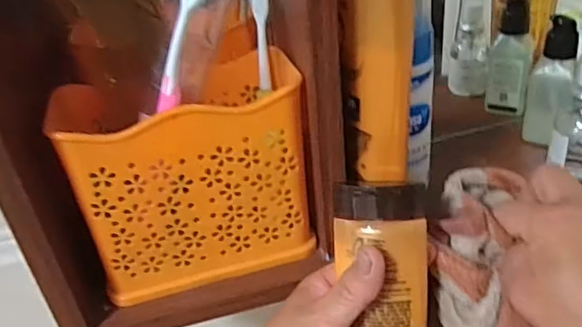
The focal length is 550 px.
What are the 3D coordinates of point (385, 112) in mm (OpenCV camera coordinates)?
(52, -28, 300)

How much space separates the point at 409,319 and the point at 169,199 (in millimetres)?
144

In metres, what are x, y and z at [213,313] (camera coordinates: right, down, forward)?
(-0.047, 0.091, 0.333)

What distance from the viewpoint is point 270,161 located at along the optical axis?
0.31m

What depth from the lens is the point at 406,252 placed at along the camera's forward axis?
0.942ft

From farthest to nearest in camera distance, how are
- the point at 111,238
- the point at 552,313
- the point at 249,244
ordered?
the point at 249,244
the point at 111,238
the point at 552,313

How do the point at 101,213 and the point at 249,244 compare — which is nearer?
the point at 101,213

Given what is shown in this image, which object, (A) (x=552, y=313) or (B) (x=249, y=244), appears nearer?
(A) (x=552, y=313)

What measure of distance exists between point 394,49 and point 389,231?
0.09 metres

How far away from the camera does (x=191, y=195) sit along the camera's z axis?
303 millimetres

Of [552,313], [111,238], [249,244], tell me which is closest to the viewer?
[552,313]

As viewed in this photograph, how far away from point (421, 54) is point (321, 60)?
0.09 m

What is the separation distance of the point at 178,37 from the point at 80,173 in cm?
8.4

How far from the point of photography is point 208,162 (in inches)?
11.65

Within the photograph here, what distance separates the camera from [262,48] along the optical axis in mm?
335

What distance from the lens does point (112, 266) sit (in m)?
0.31

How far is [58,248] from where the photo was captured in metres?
0.28

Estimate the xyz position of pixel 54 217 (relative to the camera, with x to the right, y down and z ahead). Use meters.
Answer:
(-0.120, 0.027, 0.279)

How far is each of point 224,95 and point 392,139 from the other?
0.11 m

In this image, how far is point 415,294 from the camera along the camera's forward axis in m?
0.29

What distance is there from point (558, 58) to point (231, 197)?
0.856 feet

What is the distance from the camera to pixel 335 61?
0.28 metres

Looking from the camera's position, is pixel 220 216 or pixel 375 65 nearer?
pixel 375 65
